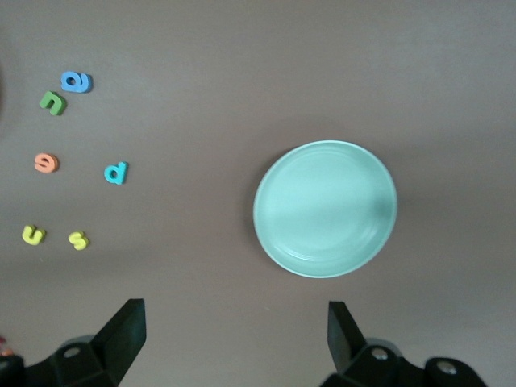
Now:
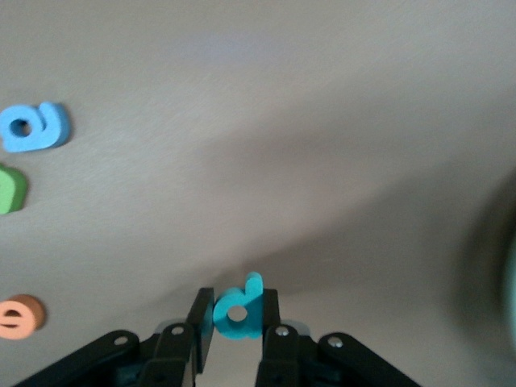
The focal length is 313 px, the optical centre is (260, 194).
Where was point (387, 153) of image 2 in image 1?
[224, 133]
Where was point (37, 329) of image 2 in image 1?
[53, 171]
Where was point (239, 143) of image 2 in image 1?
[163, 112]
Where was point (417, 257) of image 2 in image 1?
[229, 181]
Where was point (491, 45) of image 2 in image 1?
[272, 101]
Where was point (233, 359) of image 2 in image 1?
[140, 207]
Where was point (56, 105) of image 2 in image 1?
[88, 75]
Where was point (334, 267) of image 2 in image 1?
[193, 176]
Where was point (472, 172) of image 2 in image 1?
[258, 150]
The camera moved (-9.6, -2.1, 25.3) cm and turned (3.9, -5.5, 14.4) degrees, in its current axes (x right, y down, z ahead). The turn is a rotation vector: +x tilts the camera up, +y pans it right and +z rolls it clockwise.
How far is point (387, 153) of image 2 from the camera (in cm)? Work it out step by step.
In image 1: (224, 133)
Lens distortion: small
Corrected for the turn = (224, 133) rotated by (-3.9, 5.5, -14.4) degrees = (243, 162)
Shift in x = 243 - 387 = -144 px
Pixels from centre = 243 - 260 = -17 px
Depth = (focal length × move right - pixels from centre × move ahead) / shift = (313 × (-9.6) - (-17) × 25.3) / (-144) = (-3004.8 - (-430.1)) / (-144) = -2574.7 / (-144) = 17.9 cm
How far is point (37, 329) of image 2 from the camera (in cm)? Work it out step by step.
In image 1: (53, 171)
Lens distortion: small
Corrected for the turn = (53, 171) rotated by (-3.9, 5.5, -14.4) degrees = (96, 239)
Shift in y = 239 - 329 = -90 px
Pixels from centre = 239 - 194 = 45 px
Depth = (focal length × move down - pixels from centre × move ahead) / shift = (313 × (-2.1) - 45 × 25.3) / (-90) = (-657.3 - 1138.5) / (-90) = -1795.8 / (-90) = 20.0 cm
